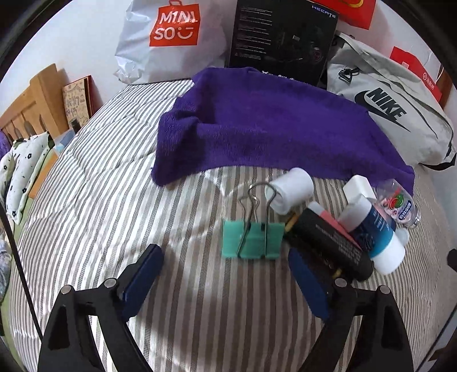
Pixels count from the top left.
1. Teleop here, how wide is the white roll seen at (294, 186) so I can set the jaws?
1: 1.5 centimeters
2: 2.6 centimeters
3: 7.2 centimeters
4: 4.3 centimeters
2
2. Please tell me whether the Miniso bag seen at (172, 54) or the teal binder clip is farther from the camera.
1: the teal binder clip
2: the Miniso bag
2
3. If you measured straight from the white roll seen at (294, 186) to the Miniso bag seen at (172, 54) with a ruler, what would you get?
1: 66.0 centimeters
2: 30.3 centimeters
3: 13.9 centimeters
2
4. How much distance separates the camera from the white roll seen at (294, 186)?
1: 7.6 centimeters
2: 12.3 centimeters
2
